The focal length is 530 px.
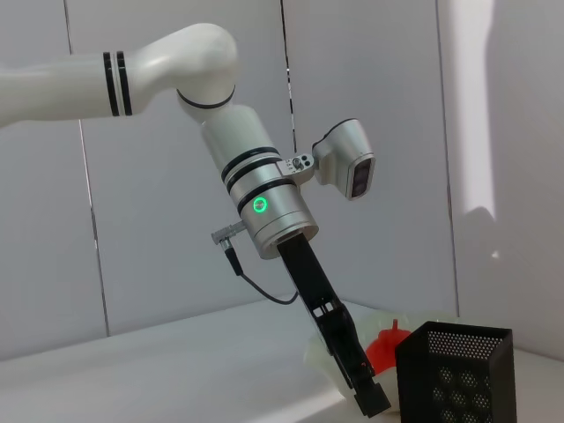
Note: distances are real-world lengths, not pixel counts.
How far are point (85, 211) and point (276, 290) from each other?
0.40m

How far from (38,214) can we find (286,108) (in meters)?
0.50

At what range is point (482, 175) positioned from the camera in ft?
2.30

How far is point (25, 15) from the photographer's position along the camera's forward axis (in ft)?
2.83

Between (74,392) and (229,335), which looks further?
(229,335)

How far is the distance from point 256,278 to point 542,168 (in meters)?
0.60

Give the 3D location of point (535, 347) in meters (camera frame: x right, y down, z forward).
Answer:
(0.307, 0.168, 0.669)

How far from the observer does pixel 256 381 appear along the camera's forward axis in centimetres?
66.2

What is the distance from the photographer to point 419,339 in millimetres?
457

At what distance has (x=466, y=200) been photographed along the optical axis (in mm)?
730

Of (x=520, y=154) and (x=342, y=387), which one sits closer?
(x=342, y=387)

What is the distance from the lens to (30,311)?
891 mm

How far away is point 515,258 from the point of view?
0.68 m

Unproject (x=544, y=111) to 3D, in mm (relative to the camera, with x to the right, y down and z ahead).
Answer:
(292, -116, 615)

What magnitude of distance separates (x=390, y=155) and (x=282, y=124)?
0.30 m

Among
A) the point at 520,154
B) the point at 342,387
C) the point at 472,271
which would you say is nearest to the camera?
the point at 342,387

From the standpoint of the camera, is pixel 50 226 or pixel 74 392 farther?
pixel 50 226

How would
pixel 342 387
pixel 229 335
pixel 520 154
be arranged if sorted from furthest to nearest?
1. pixel 229 335
2. pixel 520 154
3. pixel 342 387

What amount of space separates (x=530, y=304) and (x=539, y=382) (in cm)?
11.0

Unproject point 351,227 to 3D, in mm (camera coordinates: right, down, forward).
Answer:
(114, 27, 965)

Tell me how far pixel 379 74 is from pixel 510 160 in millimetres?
273

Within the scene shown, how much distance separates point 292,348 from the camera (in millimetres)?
770

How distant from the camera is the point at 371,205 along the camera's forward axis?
906 mm
